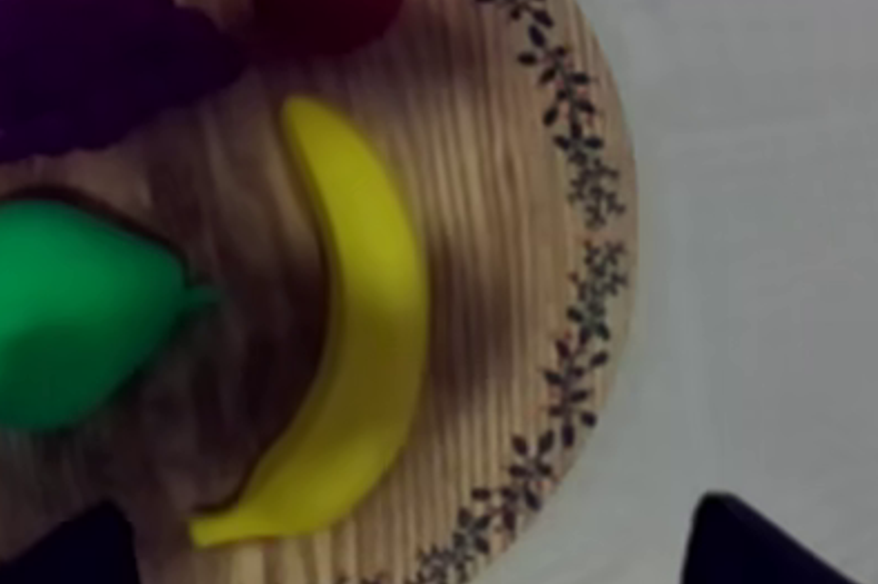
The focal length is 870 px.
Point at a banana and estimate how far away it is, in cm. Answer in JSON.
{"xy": [330, 458], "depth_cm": 26.1}
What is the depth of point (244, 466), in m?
0.277
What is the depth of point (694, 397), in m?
0.339
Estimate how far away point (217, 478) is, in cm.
27.4
